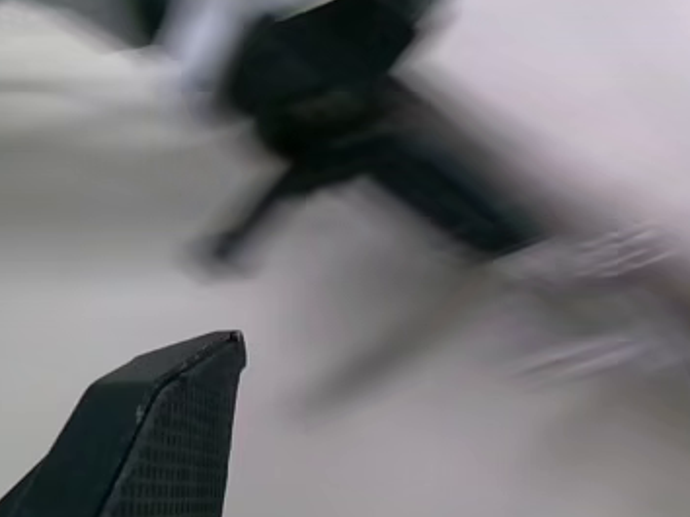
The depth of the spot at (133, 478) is sixty-seven millimetres.
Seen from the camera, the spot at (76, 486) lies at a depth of sixty-five millimetres.
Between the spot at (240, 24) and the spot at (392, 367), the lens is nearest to the spot at (240, 24).
